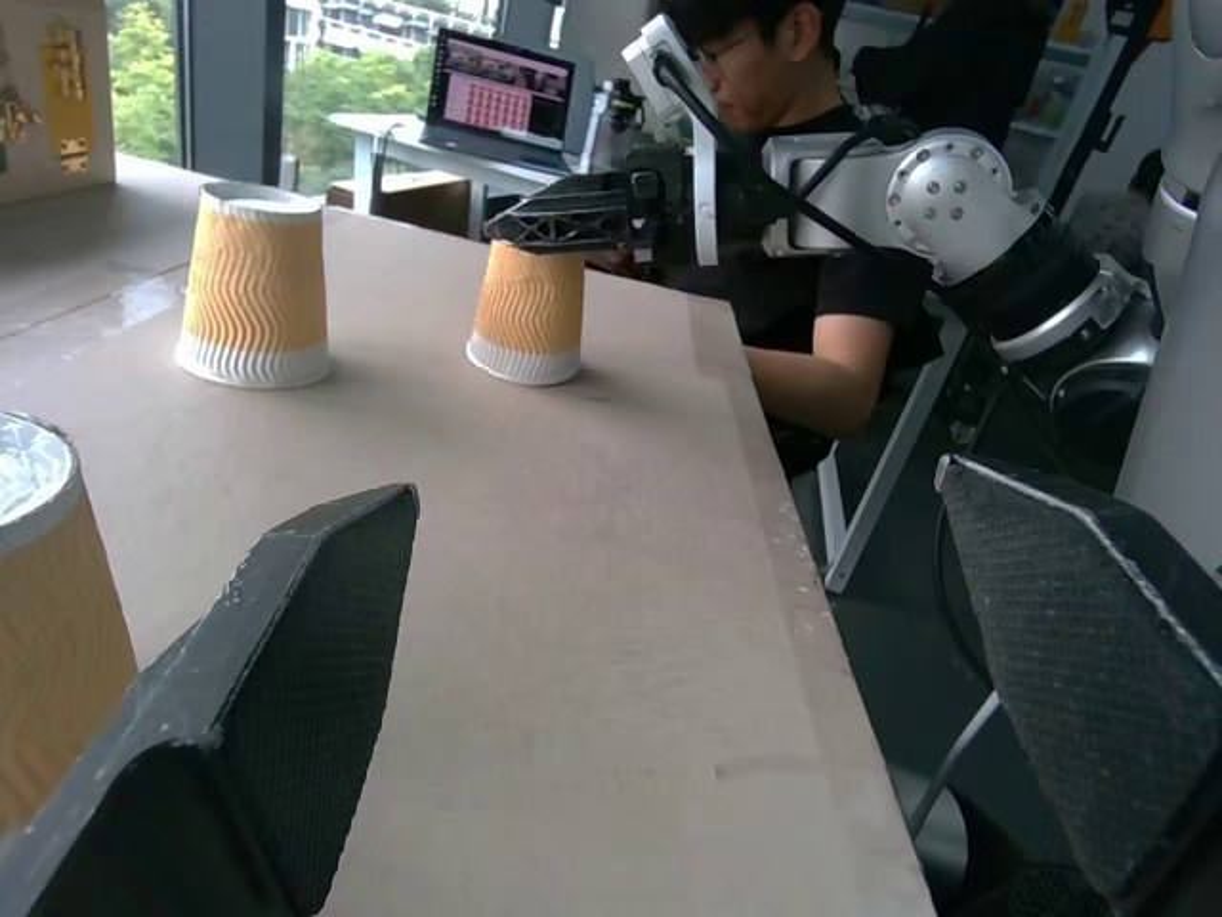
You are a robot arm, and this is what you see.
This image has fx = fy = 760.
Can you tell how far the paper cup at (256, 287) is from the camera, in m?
~0.348 m.
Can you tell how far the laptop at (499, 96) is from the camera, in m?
~1.489 m.
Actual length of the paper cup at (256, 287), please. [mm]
~98 mm.
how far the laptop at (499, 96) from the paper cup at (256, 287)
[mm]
~1312 mm.
